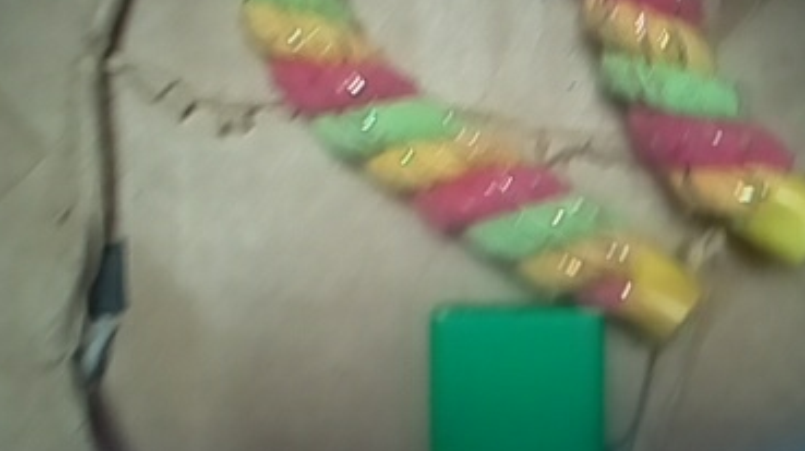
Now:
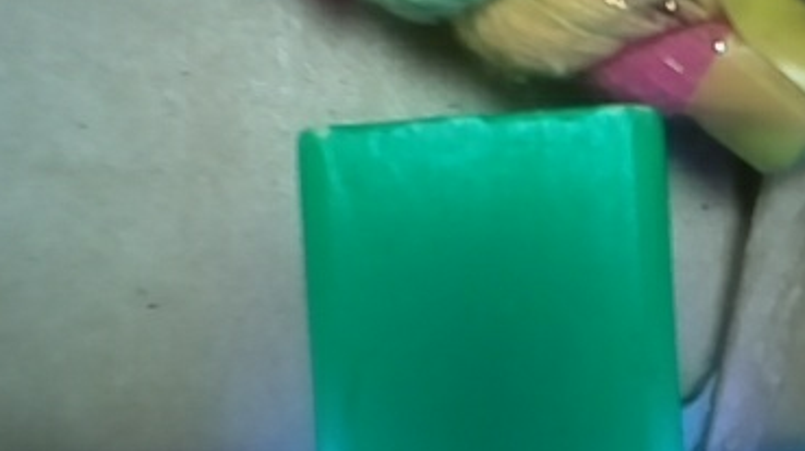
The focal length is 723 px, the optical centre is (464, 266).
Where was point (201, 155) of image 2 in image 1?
[373, 303]
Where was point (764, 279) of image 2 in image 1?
[663, 385]
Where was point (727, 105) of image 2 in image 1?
[634, 311]
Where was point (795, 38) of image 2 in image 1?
[666, 285]
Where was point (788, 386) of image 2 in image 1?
[674, 442]
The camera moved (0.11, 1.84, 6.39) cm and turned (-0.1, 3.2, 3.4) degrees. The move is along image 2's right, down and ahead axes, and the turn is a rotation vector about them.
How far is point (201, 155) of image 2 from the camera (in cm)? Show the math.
In image 1: (373, 303)
Lens distortion: small
With the camera's turn undone = (373, 303) rotated by (0.1, -3.2, -3.4) degrees = (334, 309)
Parallax in y = 309 − 155 = 154 px
Pixels from centre = 309 − 266 = 43 px
Depth = (focal length × move down − pixels from centre × move ahead) / parallax = (723 × 1.84 − 43 × 6.39) / 154 = (1330.32 − 274.77) / 154 = 1055.55 / 154 = 6.9 cm
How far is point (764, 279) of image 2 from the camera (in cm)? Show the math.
In image 1: (663, 385)
Lens distortion: small
With the camera's turn undone = (663, 385) rotated by (0.1, -3.2, -3.4) degrees = (627, 371)
Parallax in x = 627 − 764 = -137 px
Pixels from centre = 627 − 464 = 163 px
Depth = (focal length × move right − pixels from centre × move ahead) / parallax = (723 × 0.11 − 163 × 6.39) / (-137) = (79.53 − 1041.57) / (-137) = -962.04 / (-137) = 7.0 cm
